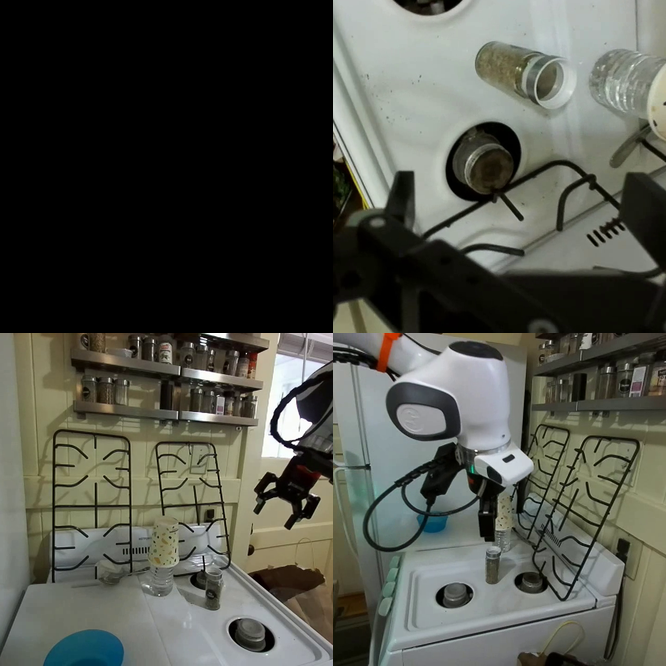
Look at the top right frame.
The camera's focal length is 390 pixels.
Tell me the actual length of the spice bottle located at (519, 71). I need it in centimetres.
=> My estimate is 10.4cm.
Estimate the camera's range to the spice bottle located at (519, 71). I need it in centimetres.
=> Somewhere near 34.1cm.
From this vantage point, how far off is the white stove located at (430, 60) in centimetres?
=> It's about 38.2cm away.
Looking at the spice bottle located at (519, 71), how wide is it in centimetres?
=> I'd estimate 4.3cm.
